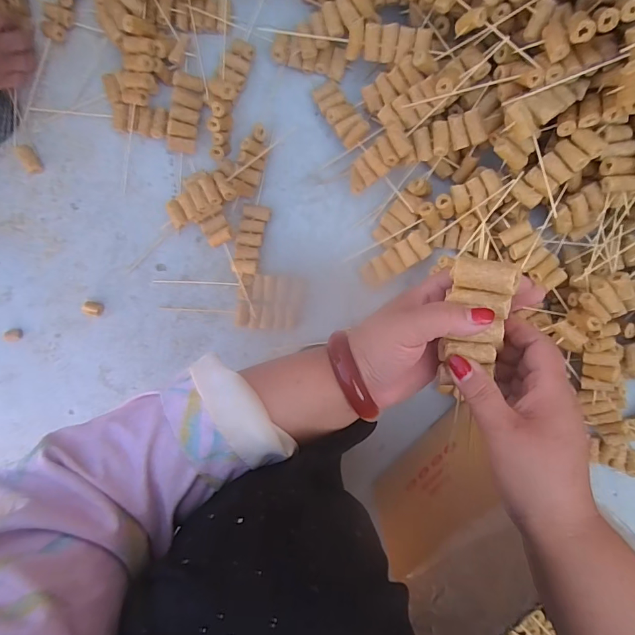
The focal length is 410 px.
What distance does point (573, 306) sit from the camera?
0.526 m

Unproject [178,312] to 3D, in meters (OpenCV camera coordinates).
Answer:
(-0.210, -0.008, 0.618)

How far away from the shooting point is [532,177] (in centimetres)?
48.7

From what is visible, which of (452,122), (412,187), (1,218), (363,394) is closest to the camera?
(363,394)

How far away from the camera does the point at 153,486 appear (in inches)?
9.69

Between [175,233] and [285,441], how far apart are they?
0.432m

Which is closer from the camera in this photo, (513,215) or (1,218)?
(513,215)

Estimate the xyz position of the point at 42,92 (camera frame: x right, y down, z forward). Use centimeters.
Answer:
(-38.7, -31.7, 57.6)

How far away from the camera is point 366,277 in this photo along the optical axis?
0.586 m

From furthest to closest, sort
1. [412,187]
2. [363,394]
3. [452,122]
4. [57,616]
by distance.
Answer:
[412,187] > [452,122] > [363,394] > [57,616]

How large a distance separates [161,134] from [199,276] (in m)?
0.202

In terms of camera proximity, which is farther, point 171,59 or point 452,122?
point 171,59

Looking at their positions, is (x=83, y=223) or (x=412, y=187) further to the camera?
(x=83, y=223)

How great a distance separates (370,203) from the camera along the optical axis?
0.574 meters

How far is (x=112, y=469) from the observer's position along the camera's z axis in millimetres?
240

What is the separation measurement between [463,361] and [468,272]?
0.061m

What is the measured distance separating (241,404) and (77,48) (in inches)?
23.36

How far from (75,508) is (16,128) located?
0.602m

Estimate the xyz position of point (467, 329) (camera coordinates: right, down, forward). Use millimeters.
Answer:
(94, 8, 258)

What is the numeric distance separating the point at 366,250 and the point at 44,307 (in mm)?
491

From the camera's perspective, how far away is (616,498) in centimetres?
60.0

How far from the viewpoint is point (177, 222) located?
0.553m

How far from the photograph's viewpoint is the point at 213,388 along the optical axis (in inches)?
10.51
